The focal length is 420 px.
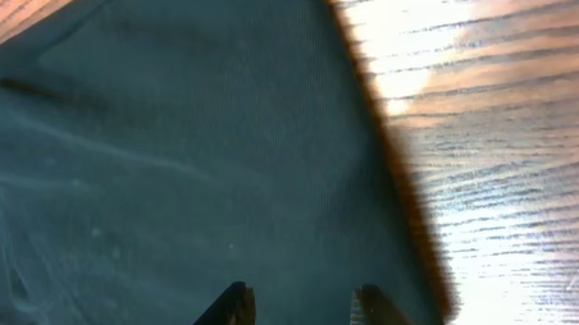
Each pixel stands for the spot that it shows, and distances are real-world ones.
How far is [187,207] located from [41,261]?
12.9 centimetres

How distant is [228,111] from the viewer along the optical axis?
17.6 cm

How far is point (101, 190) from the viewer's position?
0.751 ft

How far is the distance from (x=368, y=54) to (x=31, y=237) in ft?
0.79

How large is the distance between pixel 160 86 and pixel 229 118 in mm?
37

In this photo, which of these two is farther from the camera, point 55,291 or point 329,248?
point 55,291

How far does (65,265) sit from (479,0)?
0.873ft

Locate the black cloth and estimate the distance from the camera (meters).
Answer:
[151, 181], 0.211 meters

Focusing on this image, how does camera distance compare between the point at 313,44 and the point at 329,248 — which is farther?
the point at 329,248

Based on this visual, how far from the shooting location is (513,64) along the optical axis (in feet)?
0.42

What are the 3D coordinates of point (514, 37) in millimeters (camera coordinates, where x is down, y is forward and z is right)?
(-39, 126, 70)

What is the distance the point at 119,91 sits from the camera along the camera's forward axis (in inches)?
7.75

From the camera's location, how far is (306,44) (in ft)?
0.50

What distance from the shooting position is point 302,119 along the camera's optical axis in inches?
6.40

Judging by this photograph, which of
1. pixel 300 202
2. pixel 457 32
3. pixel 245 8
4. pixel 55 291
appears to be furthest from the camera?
pixel 55 291

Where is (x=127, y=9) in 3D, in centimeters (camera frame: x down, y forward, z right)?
(-6.7, 18.0, -7.0)

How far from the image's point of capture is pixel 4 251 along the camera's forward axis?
0.920 feet

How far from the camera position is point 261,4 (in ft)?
0.50
